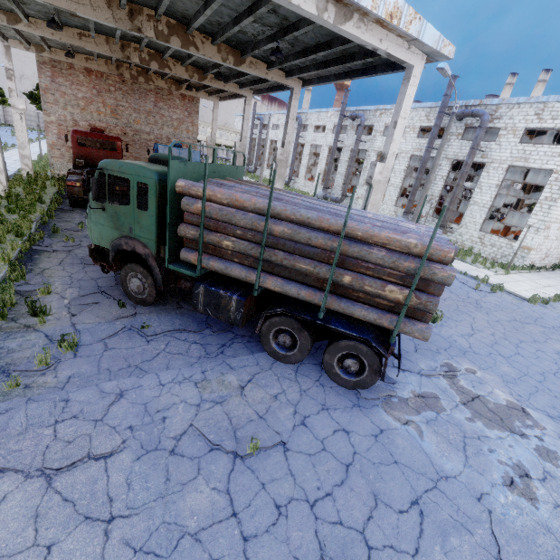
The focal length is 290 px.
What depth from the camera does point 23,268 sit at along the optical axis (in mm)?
8128

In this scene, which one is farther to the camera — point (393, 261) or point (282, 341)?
point (282, 341)

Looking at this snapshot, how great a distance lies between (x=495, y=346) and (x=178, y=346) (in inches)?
394

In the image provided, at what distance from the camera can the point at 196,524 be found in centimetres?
373

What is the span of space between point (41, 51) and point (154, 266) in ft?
70.8

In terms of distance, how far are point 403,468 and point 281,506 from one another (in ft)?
7.45

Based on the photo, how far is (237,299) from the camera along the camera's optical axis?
656 cm

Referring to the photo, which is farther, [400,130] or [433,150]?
[433,150]

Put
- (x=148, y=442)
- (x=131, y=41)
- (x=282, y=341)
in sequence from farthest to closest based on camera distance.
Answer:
(x=131, y=41)
(x=282, y=341)
(x=148, y=442)

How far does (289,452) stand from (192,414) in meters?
1.83

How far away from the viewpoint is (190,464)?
14.5ft

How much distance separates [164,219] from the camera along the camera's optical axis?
23.3 feet

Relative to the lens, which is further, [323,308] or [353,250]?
[323,308]

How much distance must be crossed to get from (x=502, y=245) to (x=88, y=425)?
90.0 feet

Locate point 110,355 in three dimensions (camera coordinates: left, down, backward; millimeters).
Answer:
(3621, 1608, -6204)

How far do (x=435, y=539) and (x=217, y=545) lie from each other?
3.02 m

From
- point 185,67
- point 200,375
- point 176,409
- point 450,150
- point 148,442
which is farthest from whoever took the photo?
point 450,150

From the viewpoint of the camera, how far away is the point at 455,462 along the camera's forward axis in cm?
525

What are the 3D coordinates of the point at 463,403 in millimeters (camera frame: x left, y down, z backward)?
(-4306, 2908, -6756)

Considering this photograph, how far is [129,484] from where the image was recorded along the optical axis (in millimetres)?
4019

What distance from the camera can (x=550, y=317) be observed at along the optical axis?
1323 cm

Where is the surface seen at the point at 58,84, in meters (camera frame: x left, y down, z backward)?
(15.17, -13.37, -19.95)

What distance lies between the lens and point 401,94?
901 cm
